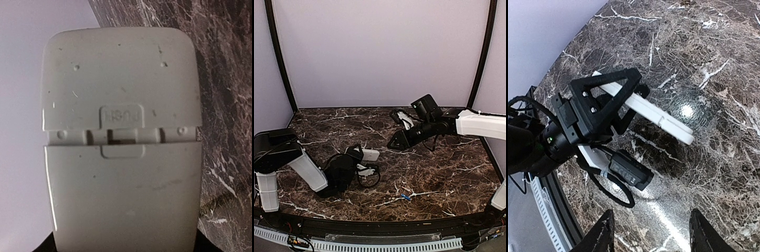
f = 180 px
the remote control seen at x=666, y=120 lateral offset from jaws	Right 15 mm
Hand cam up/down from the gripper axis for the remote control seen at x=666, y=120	Up
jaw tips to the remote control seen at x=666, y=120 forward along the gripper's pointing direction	109 mm
